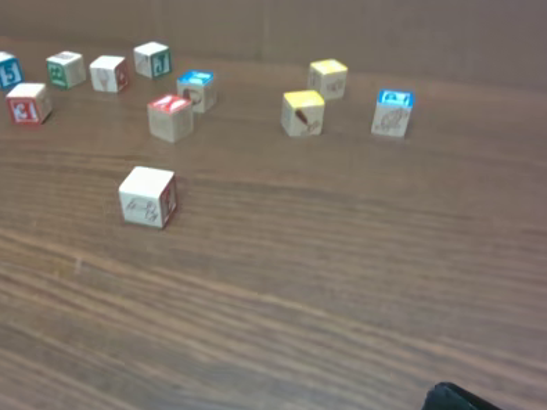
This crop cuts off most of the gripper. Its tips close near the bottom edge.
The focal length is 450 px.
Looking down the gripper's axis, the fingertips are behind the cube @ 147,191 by 218 millimeters.
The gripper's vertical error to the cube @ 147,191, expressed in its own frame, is 26 millimeters down.
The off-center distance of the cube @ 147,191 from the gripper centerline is 43 millimeters left.
